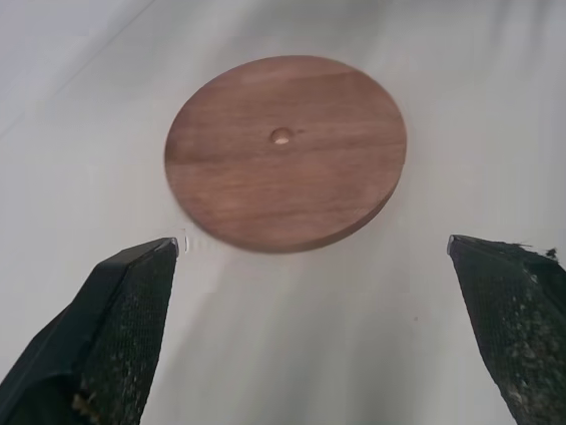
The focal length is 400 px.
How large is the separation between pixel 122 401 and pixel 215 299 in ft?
0.418

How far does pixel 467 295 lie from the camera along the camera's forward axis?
0.093 meters

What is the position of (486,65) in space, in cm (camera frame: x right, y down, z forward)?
(13.0, -9.4, 25.4)

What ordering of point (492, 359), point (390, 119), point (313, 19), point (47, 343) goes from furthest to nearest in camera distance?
point (313, 19) > point (390, 119) > point (492, 359) > point (47, 343)

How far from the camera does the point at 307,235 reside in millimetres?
195

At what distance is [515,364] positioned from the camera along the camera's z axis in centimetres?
7.5

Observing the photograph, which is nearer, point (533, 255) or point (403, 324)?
point (533, 255)

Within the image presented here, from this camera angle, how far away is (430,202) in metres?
0.210

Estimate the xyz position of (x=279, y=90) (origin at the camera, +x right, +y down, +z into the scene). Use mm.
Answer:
(-2, -75, 246)

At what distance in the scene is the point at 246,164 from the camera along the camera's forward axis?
22.0cm

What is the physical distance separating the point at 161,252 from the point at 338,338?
0.377ft

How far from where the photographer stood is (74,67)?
0.299 meters

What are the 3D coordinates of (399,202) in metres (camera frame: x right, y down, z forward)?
(0.062, -0.005, 0.212)

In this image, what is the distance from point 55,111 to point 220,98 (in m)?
0.124

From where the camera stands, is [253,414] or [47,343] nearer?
[47,343]

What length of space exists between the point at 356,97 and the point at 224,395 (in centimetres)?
17.6

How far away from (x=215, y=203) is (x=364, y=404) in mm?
118

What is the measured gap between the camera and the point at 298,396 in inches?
6.70

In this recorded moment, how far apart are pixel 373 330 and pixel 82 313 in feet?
0.467

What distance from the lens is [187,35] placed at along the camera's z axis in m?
0.302

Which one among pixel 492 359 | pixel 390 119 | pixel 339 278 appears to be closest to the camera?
pixel 492 359

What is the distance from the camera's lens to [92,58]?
0.992ft

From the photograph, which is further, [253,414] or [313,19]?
[313,19]
